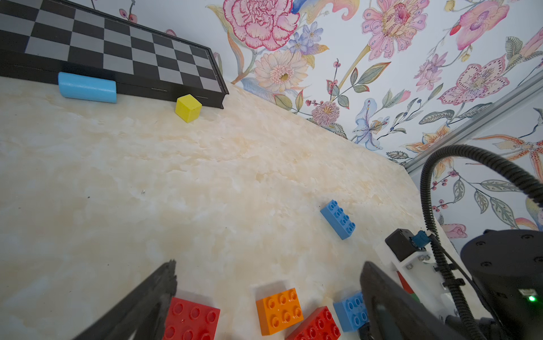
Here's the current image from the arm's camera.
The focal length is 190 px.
[request] If a vertical line swept across the image from left to right, which would it hit last: the orange studded brick located at x=279, y=308 or the red studded plastic brick located at x=190, y=319?
a: the red studded plastic brick
b: the orange studded brick
[reply] b: the orange studded brick
[request] From the wrist camera's view, on which side of the gripper, right or left, could another object sit while sharing the red studded plastic brick located at x=190, y=319's side?
a: right
b: left
[reply] b: left
